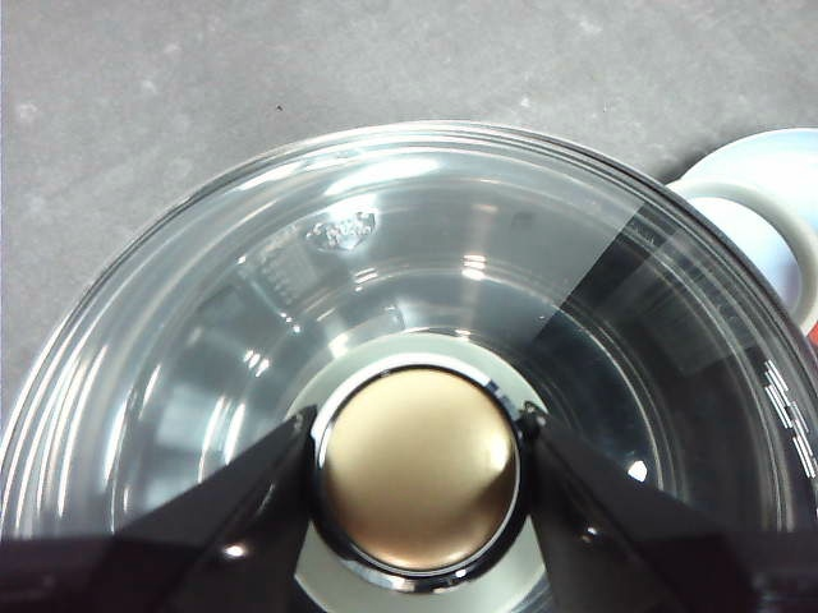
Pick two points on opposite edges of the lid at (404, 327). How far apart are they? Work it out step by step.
Actual span ≈ 20.6 cm
Endpoints: (58, 331), (792, 324)
Span in the image = sqrt((792 - 58)^2 + (331 - 324)^2) = 734 px
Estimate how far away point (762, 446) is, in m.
0.176
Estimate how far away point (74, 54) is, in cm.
40.0
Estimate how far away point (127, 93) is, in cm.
38.8
